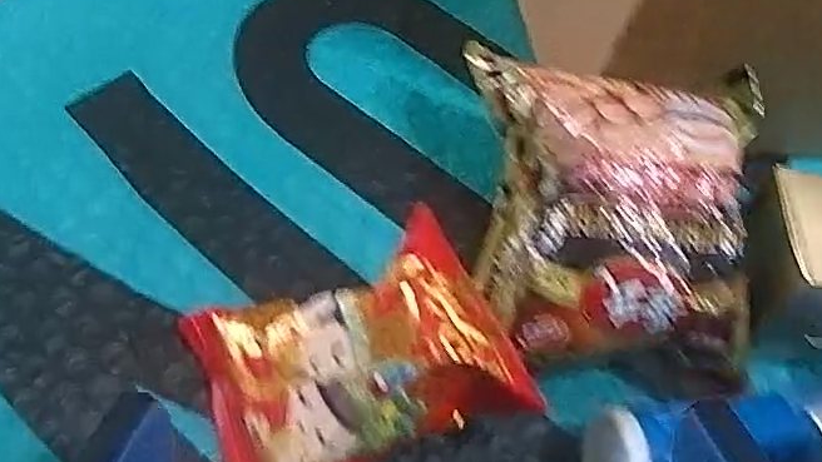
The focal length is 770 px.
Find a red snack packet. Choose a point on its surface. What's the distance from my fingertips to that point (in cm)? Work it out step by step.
Where the fingertips would meet: at (414, 394), depth ≈ 13.1 cm
Red snack packet: at (317, 385), depth ≈ 14.7 cm
Forward = object depth − fingertip depth = 14.7 − 13.1 = 1.6 cm
Right of the fingertips ≈ -1.9 cm
Down from the fingertips ≈ 0.3 cm
Total distance = √(forward² + right² + down²) = √(1.6² + (-1.9)² + 0.3²) = 2.5 cm
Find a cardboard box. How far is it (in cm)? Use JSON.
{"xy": [791, 16], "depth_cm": 19.2}
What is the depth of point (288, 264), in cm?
18.8
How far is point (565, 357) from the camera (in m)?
0.175
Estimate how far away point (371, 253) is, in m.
0.197
